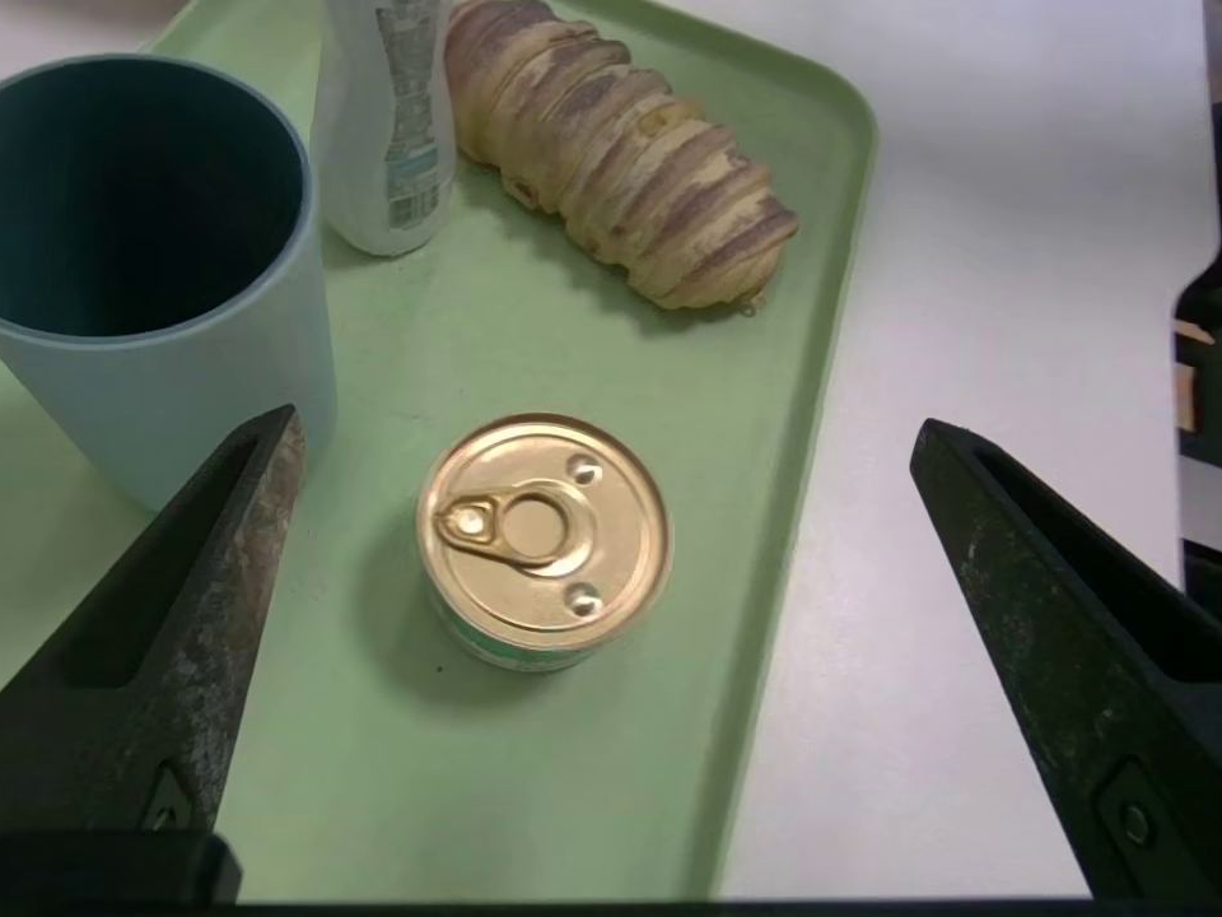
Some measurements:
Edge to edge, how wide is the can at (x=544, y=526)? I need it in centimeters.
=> 6.7 centimeters
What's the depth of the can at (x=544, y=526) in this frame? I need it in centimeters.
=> 21.2 centimeters
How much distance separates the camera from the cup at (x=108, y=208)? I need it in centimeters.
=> 19.2 centimeters
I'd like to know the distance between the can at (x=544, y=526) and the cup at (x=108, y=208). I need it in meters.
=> 0.130 meters
